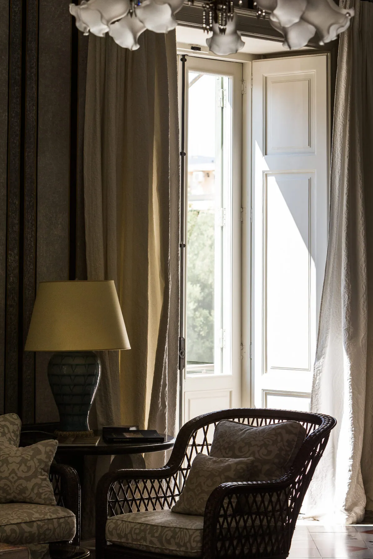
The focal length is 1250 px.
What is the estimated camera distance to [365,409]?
746 centimetres

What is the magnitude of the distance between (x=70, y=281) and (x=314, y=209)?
2.55 metres

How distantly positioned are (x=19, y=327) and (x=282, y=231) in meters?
2.23

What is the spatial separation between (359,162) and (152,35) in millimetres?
1577

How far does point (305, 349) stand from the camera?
7.59 metres

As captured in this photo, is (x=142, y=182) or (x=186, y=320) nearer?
(x=142, y=182)

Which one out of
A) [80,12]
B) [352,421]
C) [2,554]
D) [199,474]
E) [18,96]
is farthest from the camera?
[352,421]

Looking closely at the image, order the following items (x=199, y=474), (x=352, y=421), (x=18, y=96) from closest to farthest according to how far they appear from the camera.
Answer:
(x=199, y=474)
(x=18, y=96)
(x=352, y=421)

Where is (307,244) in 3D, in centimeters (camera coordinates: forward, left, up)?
(763, -74, 21)

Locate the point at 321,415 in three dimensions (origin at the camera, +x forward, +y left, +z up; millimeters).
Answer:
(5160, -558, -565)

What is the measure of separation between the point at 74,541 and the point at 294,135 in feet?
11.7

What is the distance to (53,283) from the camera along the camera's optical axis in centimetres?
548

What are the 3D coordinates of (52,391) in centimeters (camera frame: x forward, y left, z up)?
(563, 61, -50)

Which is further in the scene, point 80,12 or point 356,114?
point 356,114

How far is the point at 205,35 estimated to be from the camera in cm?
713

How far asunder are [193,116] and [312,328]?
1.50 m

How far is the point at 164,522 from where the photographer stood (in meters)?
4.55

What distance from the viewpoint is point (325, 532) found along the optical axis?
6900mm

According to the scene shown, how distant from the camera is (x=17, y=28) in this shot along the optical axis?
609 cm

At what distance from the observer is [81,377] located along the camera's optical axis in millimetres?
5501

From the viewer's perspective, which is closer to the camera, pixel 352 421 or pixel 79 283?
pixel 79 283

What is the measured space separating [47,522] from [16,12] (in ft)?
8.66

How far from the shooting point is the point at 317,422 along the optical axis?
16.9 ft
